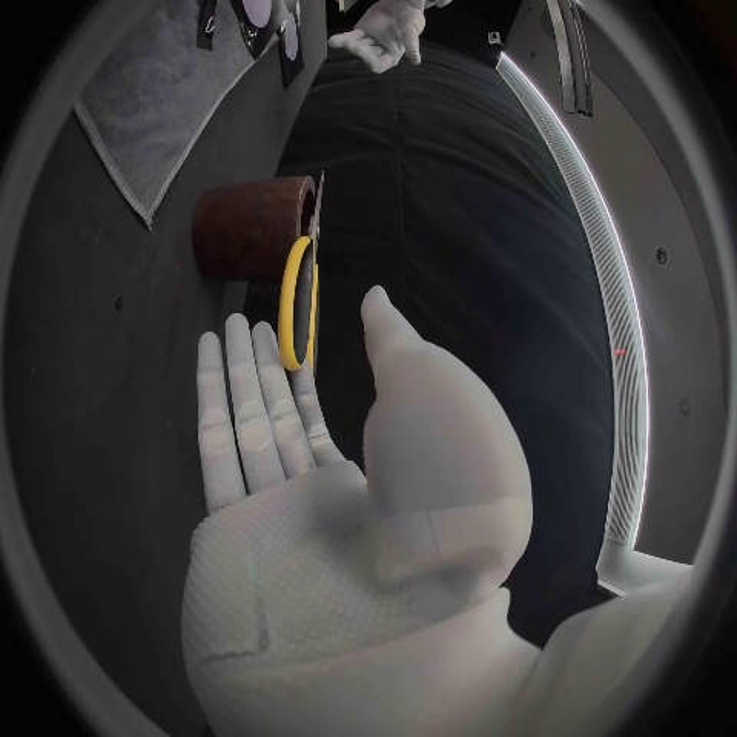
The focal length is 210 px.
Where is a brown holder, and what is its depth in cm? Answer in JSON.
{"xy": [249, 231], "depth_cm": 14.3}
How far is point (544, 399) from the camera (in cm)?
65.5
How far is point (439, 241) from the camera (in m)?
0.683
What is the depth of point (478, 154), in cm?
75.5
